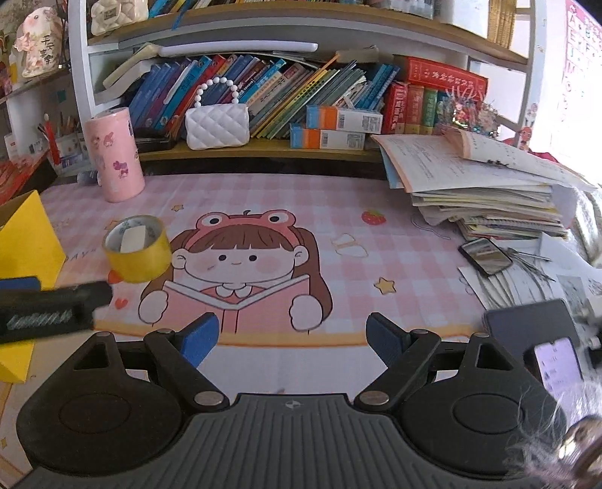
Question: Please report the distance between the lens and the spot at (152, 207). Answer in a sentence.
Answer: The camera sees the spot at (152, 207) at a depth of 42.9 centimeters.

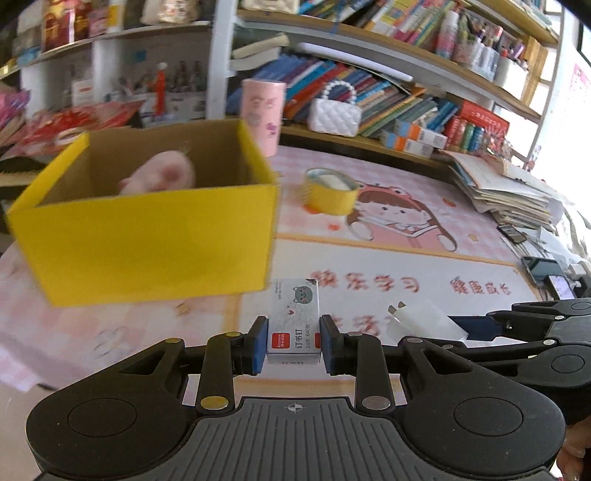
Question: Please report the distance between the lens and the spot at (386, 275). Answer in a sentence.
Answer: The camera sees the spot at (386, 275) at a depth of 33.2 centimeters.

